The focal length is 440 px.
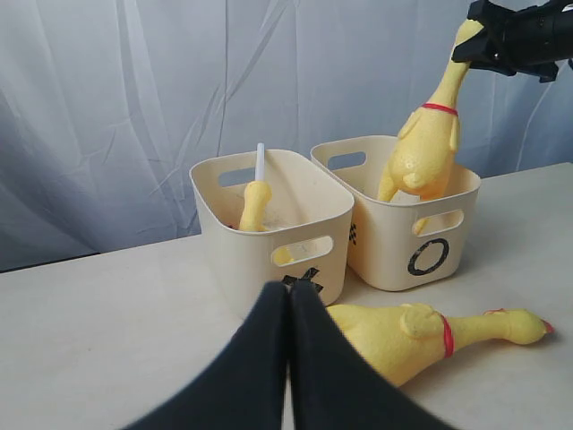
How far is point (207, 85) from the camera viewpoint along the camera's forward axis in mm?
779

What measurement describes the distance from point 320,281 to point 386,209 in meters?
0.12

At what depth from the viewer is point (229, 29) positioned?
75.0cm

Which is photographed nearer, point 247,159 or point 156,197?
point 247,159

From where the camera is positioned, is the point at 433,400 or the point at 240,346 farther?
the point at 433,400

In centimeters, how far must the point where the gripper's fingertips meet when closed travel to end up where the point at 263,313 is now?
2.5

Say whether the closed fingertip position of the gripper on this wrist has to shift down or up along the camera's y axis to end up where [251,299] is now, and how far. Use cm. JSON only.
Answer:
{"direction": "down", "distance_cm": 9.3}

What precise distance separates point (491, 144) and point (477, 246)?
46.9cm

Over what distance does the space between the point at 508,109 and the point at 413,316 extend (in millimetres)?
767

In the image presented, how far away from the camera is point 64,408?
45.0 cm

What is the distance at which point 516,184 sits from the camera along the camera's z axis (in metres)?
0.92

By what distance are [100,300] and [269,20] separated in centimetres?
52.5

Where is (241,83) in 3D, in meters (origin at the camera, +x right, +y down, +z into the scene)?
(-0.080, -0.201, 0.799)

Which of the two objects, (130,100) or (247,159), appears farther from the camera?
(130,100)

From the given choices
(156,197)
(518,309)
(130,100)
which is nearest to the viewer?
(518,309)

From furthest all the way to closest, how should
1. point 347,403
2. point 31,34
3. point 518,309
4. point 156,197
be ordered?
point 156,197 > point 31,34 > point 518,309 > point 347,403

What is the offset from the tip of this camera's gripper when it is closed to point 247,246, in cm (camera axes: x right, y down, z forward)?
(-4.4, 2.6, 36.8)

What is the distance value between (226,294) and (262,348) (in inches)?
19.93

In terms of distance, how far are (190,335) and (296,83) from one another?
19.87 inches

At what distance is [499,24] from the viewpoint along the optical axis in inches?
17.79

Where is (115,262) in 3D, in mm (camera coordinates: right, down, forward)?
(-259, 104, 675)

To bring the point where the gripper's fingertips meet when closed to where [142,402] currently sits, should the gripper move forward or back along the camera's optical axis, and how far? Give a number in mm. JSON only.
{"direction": "forward", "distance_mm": 336}

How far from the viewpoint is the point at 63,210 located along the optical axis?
2.800 ft

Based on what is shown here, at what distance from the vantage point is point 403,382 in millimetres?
462

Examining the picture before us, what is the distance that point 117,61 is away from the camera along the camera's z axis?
72.0 cm

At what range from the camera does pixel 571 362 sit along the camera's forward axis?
1.642ft

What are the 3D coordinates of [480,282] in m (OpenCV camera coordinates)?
(0.277, 0.124, 0.630)
